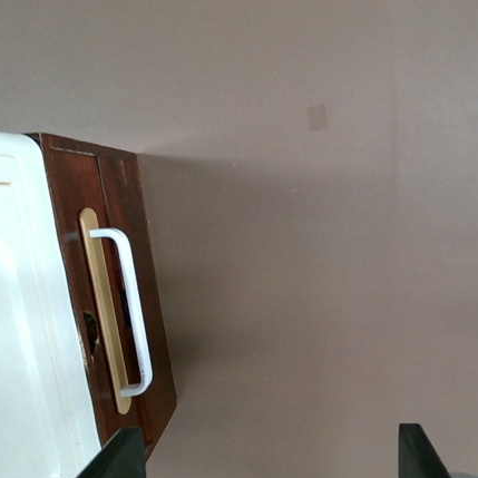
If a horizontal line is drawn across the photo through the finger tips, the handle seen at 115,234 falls above it.
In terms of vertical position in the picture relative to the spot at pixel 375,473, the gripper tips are further up.
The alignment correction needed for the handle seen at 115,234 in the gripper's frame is 16cm left and 5cm up.
